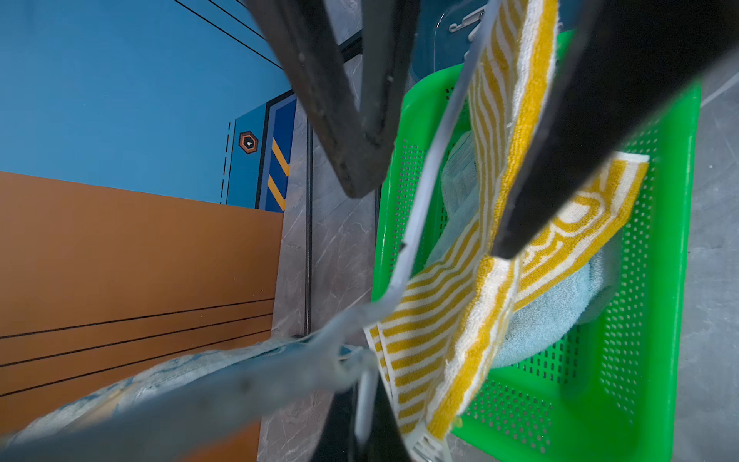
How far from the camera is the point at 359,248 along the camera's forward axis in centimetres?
49.5

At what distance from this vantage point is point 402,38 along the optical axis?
0.222 ft

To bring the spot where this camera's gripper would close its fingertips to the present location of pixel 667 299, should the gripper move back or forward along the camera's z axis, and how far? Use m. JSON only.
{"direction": "forward", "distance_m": 0.090}

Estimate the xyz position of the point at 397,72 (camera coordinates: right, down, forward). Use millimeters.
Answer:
(10, -39, 71)

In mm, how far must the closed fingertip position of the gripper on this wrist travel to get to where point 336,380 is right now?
19

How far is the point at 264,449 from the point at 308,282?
1.360 feet

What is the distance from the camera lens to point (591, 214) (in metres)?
0.242

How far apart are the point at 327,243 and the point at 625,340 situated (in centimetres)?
44.8

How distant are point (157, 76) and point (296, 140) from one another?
28.0 centimetres

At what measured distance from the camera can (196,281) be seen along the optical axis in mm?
513

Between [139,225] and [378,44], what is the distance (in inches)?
21.04

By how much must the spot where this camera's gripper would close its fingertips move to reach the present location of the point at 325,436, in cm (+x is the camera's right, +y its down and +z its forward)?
(-0.9, -0.3, -3.2)

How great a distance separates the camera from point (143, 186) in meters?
0.441

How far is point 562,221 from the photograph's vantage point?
25.3cm

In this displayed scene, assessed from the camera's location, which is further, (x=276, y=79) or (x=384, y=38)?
(x=276, y=79)

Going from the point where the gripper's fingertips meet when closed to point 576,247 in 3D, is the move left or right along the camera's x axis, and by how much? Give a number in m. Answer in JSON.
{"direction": "right", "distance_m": 0.201}

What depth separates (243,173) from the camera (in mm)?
572

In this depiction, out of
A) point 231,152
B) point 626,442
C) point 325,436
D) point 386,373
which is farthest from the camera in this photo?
point 231,152

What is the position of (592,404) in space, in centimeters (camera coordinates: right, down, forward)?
(23.0, 16.5, 25.8)

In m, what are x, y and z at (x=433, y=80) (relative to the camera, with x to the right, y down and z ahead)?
(0.088, -0.168, 0.317)

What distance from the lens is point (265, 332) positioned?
2.088 ft

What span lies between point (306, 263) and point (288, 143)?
294mm

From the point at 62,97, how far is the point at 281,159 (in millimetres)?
356

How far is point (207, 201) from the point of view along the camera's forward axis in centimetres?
51.9

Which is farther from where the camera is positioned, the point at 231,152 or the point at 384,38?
the point at 231,152

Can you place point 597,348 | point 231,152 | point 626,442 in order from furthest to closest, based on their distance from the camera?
point 231,152 → point 597,348 → point 626,442

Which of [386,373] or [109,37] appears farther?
[109,37]
